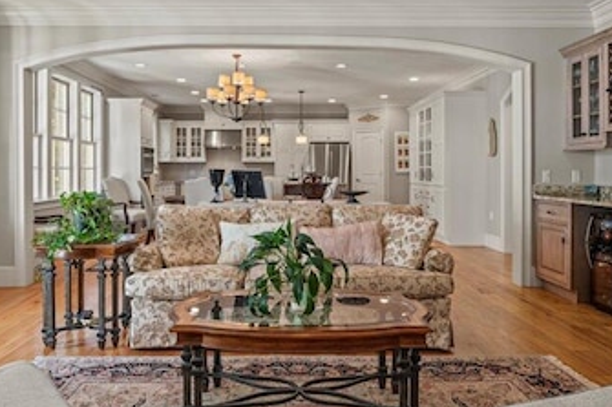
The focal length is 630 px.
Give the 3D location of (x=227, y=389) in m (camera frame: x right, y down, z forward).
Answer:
(-0.40, 0.94, 3.25)

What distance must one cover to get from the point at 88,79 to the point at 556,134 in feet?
20.2

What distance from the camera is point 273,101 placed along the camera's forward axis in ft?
42.0

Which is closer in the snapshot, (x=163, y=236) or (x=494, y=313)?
(x=163, y=236)

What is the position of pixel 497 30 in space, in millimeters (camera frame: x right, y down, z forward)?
(1829, -1667, 5949)

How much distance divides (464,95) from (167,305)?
6855mm

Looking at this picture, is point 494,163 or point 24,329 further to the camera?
point 494,163

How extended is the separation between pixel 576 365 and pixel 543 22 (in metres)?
3.52

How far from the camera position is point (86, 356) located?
378 centimetres

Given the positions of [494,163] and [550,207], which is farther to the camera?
[494,163]

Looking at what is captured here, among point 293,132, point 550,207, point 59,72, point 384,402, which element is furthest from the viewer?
point 293,132

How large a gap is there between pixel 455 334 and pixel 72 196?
8.97 feet

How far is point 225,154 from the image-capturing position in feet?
44.2

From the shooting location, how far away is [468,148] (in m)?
9.51

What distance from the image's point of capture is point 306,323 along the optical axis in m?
2.70

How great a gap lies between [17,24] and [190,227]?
3.07m

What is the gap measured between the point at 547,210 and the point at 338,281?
9.38ft

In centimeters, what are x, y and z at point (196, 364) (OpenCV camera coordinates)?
(-48, 69, 275)

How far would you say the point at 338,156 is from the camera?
13.4 metres

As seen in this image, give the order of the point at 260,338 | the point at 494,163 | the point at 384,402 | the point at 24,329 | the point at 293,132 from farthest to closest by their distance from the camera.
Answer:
the point at 293,132 > the point at 494,163 > the point at 24,329 > the point at 384,402 > the point at 260,338

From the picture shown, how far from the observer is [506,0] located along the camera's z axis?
223 inches

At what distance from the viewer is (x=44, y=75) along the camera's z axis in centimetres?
722

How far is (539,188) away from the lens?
19.4 ft
